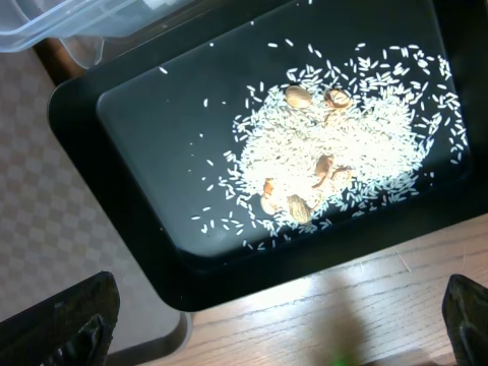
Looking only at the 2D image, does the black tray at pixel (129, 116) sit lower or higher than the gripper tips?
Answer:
Higher.
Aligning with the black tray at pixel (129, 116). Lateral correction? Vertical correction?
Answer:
11.1 centimetres to the left; 1.3 centimetres up.
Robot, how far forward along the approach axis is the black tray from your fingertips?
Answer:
17.1 centimetres.
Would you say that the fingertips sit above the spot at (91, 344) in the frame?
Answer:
Yes.
